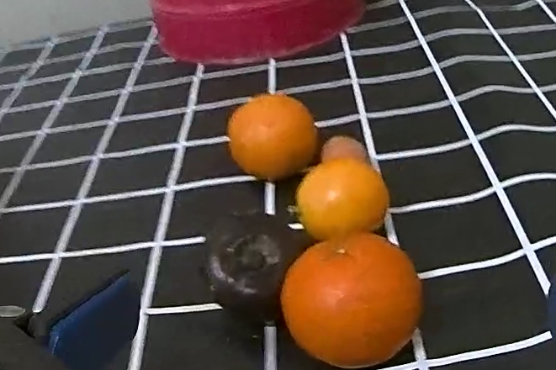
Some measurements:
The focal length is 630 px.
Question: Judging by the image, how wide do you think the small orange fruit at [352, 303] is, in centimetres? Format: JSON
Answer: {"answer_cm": 4}

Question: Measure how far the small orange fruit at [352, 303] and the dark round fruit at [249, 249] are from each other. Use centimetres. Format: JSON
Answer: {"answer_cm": 4}

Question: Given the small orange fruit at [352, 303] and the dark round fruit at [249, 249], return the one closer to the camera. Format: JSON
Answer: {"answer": "small orange fruit"}

